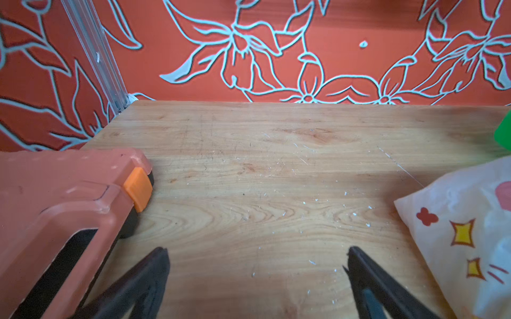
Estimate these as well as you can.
Suppose you drive the end effector forward by 0.085 metres. Would you still come up short of the plastic bag near [455, 215]? Yes or no? no
By how much, and which way, is the plastic bag near [455, 215] off to the side of the gripper? 0.169 metres to the right
